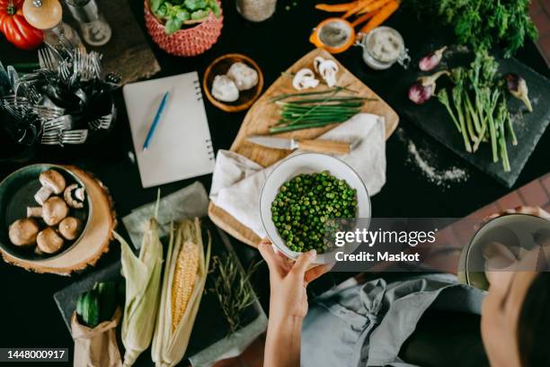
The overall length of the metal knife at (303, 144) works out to 0.20 m.
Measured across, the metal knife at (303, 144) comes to 0.02 m.
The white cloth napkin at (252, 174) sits 1.28 m from the camera.
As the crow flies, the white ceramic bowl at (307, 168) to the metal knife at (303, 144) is 0.05 m.
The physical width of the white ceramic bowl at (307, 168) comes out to 0.19 m.
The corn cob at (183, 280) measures 0.04 m across.
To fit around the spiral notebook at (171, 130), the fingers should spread 0.15 m.
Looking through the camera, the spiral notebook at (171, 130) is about 1.31 m away.
